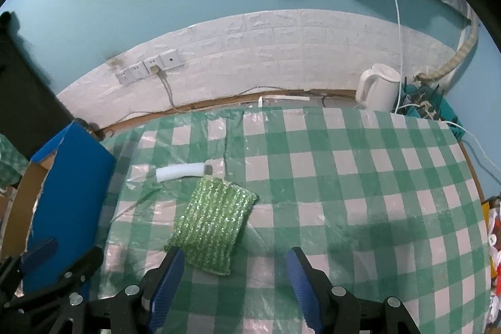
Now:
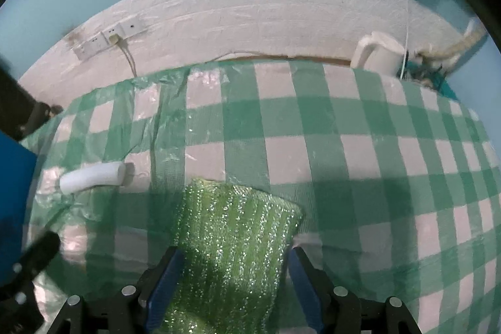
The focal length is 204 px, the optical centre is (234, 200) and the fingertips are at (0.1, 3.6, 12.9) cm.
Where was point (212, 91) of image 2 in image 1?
[259, 126]
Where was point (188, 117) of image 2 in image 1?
[245, 141]
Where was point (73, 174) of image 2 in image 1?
[165, 168]
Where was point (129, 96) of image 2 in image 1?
[203, 124]
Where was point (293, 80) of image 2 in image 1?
[305, 120]
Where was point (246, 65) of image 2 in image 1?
[278, 110]
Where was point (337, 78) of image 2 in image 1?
[332, 117]
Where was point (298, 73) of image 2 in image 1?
[308, 115]
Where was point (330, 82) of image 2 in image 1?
[327, 120]
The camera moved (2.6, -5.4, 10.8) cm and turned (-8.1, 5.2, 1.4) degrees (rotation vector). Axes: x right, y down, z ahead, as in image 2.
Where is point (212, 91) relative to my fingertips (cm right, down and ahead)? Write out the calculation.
Match in image 1: (259, 126)
Lens distortion: too large to triangulate
Depth by eye ≈ 15.1 cm
Right of the camera ≈ -1.8 cm
Down from the camera ≈ -9.1 cm
Offset = (right, down, depth) − fingertips = (-1.8, -9.1, 15.1) − (0.1, 3.6, 12.9) = (-1.9, -12.7, 2.2) cm
Between the fingers? no
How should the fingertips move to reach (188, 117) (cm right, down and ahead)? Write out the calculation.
Match in image 1: (245, 141)
Lens distortion: too large to triangulate
Depth by eye ≈ 15.1 cm
Right of the camera ≈ -3.7 cm
Down from the camera ≈ -6.6 cm
Offset = (right, down, depth) − fingertips = (-3.7, -6.6, 15.1) − (0.1, 3.6, 12.9) = (-3.8, -10.2, 2.2) cm
Between the fingers? no
